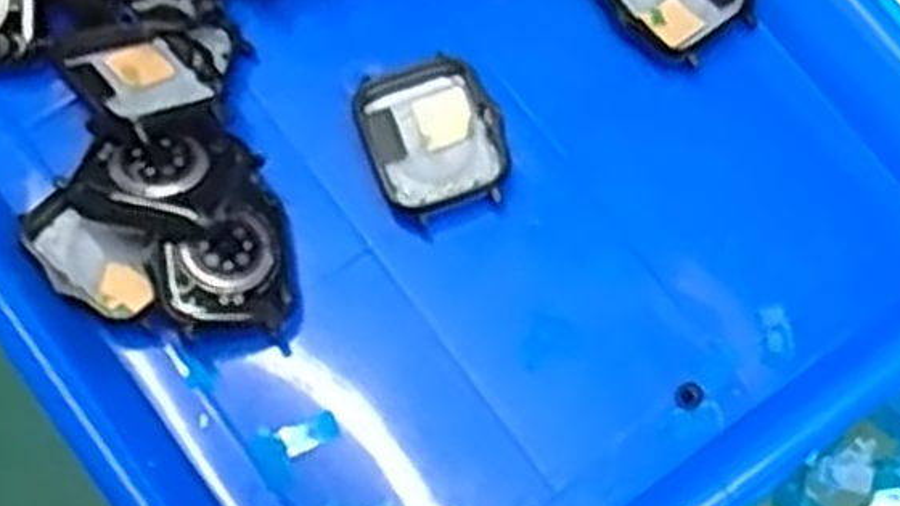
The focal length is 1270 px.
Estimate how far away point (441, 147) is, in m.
0.36
